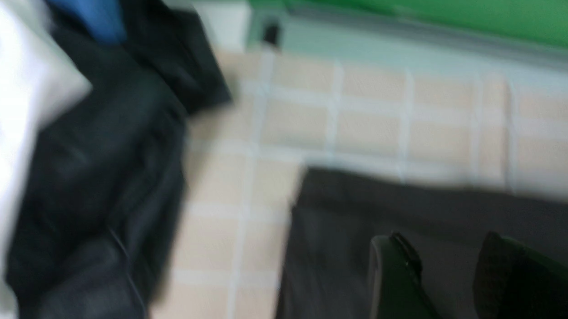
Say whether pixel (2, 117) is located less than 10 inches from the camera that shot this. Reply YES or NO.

YES.

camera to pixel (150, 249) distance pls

8.4 inches.

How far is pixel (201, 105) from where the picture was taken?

8.9 inches.

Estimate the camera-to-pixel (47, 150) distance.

6.9 inches.

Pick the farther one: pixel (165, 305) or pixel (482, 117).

Pixel (482, 117).

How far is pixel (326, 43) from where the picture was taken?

10.1 inches.

